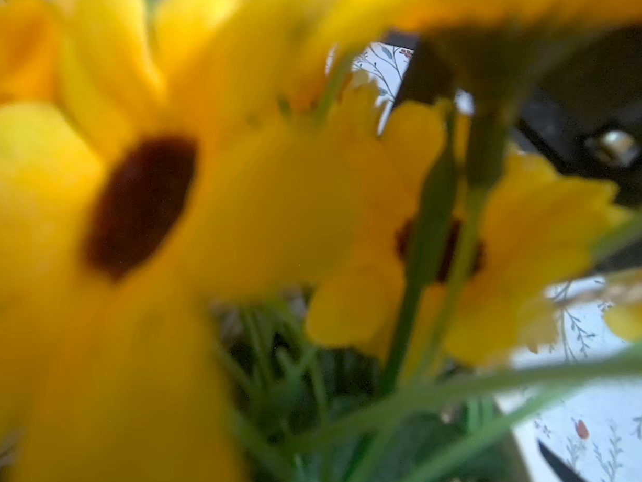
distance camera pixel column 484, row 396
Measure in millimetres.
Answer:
74
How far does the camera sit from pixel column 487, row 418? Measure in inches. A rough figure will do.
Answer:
4
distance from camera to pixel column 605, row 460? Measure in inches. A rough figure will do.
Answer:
6
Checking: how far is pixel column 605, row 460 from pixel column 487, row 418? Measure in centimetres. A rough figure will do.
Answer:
11
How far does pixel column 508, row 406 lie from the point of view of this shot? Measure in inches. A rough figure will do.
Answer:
4
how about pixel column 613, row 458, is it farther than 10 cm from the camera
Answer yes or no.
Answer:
yes
